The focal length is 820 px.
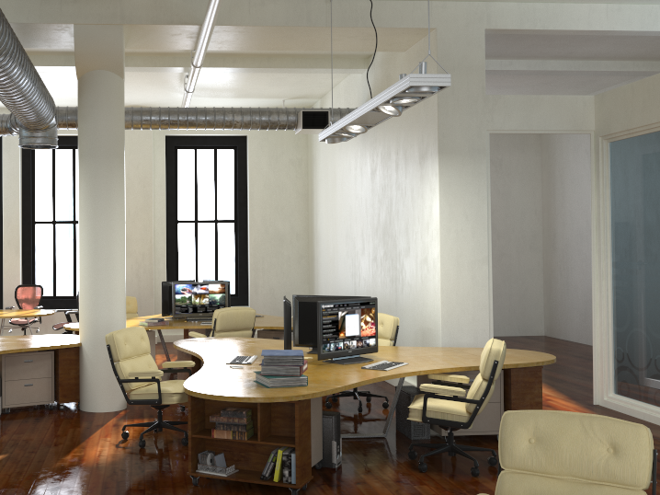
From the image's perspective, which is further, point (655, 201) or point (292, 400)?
point (655, 201)

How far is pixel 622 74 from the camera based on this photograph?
12.8 m

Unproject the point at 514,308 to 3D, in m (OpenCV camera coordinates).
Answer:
(3.56, 1.20, 16.81)

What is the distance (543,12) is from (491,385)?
4.85 metres

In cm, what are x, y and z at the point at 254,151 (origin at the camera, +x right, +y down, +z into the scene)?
(-147, -185, 1563)

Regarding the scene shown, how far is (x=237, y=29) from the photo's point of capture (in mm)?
8803

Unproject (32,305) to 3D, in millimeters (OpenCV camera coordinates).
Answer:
(-5280, 1048, 13950)

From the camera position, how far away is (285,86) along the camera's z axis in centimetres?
1354

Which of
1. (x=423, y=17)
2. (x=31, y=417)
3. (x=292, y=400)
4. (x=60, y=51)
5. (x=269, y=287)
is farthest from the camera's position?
(x=269, y=287)

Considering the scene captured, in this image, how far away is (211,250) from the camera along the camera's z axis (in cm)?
2333

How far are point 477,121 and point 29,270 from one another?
932 centimetres

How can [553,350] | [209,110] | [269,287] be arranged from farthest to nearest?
1. [269,287]
2. [553,350]
3. [209,110]

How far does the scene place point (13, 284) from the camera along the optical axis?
14.6 meters

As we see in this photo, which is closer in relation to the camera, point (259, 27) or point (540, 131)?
point (259, 27)

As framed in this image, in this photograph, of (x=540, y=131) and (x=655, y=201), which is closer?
(x=655, y=201)

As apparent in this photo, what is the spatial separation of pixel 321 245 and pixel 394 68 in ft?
16.0

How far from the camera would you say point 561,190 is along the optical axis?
16.2 metres

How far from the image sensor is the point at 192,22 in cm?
853

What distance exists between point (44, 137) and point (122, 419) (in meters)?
4.00

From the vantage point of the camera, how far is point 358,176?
484 inches

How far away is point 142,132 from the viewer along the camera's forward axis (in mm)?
14908

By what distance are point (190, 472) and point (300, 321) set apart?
237 cm

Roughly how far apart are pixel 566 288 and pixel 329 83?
6.17 m
